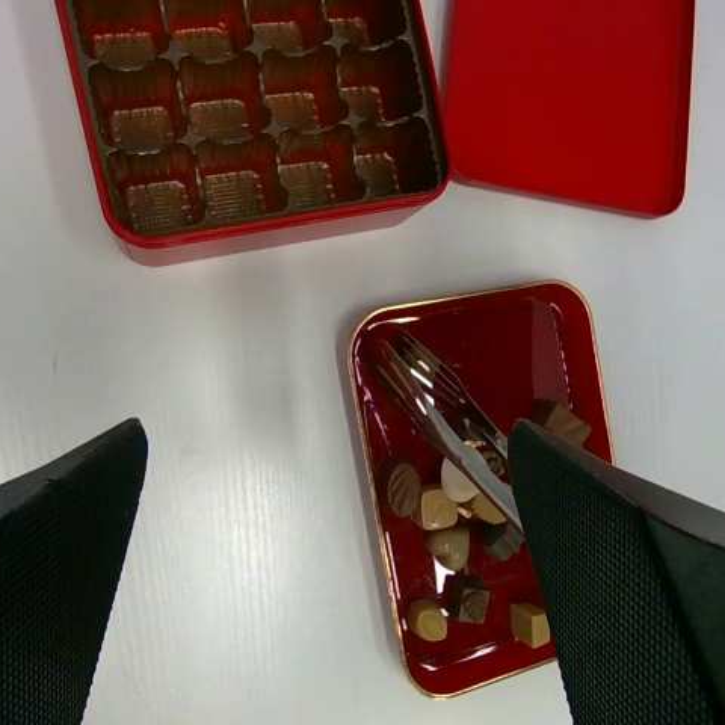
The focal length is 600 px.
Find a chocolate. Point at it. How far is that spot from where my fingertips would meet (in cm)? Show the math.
Where the fingertips would meet: at (326, 438), depth: about 14.9 cm
Chocolate: at (423, 618), depth: about 35.6 cm
Forward = object depth - fingertip depth = 35.6 - 14.9 = 20.7 cm
Right of the fingertips: about 5.4 cm
Down from the fingertips: about 13.4 cm
Distance = sqrt(forward^2 + right^2 + down^2) = sqrt(20.7^2 + 5.4^2 + 13.4^2) = 25.2 cm
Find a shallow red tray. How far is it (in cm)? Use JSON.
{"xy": [521, 346], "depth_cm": 38.9}
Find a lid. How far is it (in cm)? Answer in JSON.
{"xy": [568, 94], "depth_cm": 39.8}
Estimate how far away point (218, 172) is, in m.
0.33
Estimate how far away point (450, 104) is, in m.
0.38
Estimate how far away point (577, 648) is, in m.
0.11
